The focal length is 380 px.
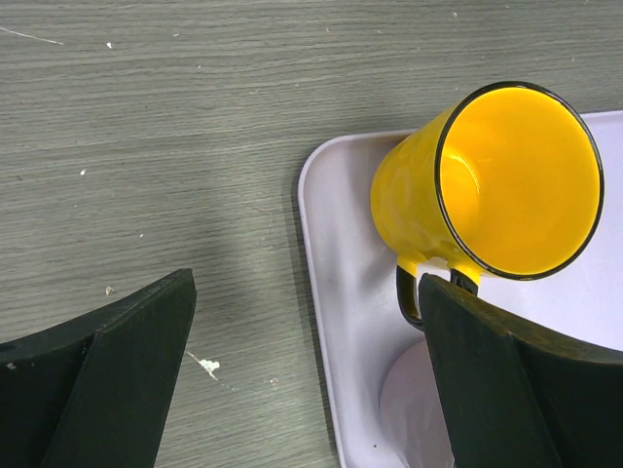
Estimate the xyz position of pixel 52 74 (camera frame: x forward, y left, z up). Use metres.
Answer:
(0.202, 0.139, 0.086)

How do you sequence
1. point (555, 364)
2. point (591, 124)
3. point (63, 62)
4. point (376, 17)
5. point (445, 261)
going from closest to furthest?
1. point (555, 364)
2. point (445, 261)
3. point (63, 62)
4. point (376, 17)
5. point (591, 124)

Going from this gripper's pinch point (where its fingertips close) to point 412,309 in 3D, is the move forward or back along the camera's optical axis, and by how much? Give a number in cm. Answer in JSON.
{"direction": "forward", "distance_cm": 4.8}

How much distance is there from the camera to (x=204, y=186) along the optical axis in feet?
0.718

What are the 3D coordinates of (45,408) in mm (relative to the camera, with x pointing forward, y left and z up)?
(65, 46, -30)

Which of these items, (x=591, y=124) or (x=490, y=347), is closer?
(x=490, y=347)

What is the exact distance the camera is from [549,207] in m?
0.193

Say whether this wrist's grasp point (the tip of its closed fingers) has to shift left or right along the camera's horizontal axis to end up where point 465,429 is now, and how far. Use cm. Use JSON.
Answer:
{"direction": "right", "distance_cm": 4.5}

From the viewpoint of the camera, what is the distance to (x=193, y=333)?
21.4 centimetres

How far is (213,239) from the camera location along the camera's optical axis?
219 millimetres

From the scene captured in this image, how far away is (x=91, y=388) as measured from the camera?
7.8 centimetres

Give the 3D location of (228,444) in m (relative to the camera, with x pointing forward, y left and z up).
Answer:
(0.217, 0.048, -0.119)

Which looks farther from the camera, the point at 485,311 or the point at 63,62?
the point at 63,62

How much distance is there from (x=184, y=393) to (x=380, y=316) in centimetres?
12.3

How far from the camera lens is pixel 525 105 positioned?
0.575 feet

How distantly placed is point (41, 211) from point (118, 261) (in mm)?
47

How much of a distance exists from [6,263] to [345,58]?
0.737ft

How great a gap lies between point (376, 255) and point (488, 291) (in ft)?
0.279

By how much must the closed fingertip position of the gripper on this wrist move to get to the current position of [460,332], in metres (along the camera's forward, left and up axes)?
(-0.041, -0.045, -0.011)

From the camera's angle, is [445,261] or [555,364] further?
[445,261]

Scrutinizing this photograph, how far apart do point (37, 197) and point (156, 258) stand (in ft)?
0.223

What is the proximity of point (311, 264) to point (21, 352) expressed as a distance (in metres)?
0.162

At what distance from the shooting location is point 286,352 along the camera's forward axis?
226 mm

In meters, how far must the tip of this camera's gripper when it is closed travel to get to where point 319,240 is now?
0.083

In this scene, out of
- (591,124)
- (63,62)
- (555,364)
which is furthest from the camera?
(591,124)

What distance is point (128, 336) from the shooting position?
0.094 m

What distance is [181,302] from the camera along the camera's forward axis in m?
0.133
